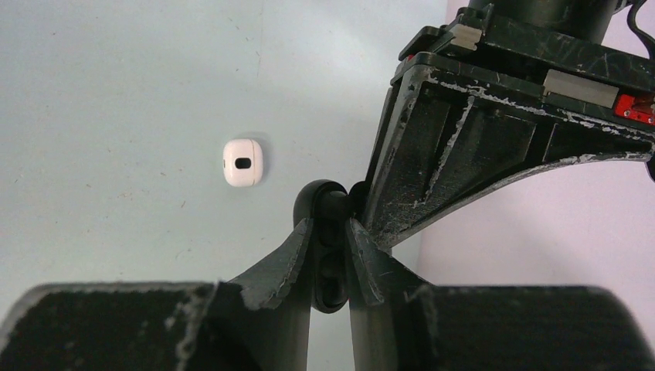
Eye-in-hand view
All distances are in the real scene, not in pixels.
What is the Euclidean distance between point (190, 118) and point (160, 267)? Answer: Approx. 156 millimeters.
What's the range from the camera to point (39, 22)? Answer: Approx. 263 millimeters.
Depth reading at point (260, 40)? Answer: Approx. 394 millimeters.
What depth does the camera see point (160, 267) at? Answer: Approx. 338 millimeters.
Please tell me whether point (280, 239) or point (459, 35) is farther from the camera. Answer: Point (280, 239).
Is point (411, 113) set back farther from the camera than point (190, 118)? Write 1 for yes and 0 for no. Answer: 0
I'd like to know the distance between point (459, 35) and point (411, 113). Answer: Approx. 32 millimeters.
